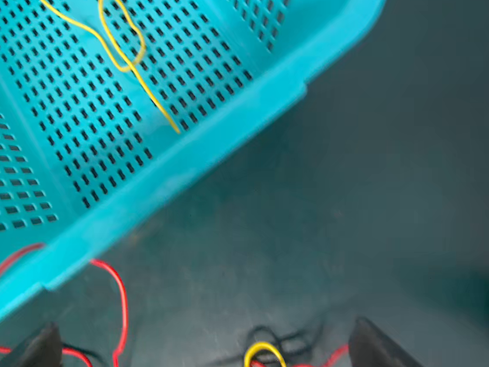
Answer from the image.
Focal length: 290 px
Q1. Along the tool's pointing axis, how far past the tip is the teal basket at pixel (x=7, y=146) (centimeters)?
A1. 14.9

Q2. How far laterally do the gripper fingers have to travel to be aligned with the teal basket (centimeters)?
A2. left 15.0

